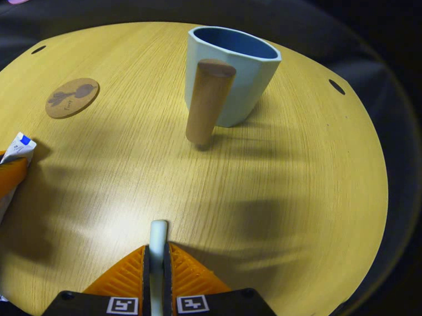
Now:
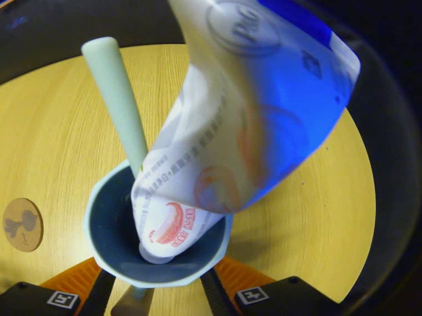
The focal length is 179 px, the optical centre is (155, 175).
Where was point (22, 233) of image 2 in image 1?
[69, 101]
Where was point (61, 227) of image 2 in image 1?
[118, 95]
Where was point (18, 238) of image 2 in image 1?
[60, 106]
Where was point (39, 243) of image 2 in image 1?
[85, 107]
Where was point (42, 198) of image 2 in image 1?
[106, 79]
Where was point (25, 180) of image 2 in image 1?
[94, 69]
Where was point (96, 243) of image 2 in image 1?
moved
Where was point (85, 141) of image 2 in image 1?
[161, 53]
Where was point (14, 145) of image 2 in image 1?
[89, 52]
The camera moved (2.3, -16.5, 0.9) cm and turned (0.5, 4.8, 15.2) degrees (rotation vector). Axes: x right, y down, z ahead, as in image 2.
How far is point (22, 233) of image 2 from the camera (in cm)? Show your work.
Same point in image 1: (69, 101)
Lens distortion: too large to triangulate
Depth by eye ≈ 18.1 cm
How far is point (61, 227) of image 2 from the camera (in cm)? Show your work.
Same point in image 1: (118, 95)
Lens distortion: too large to triangulate
Depth by eye ≈ 18.6 cm
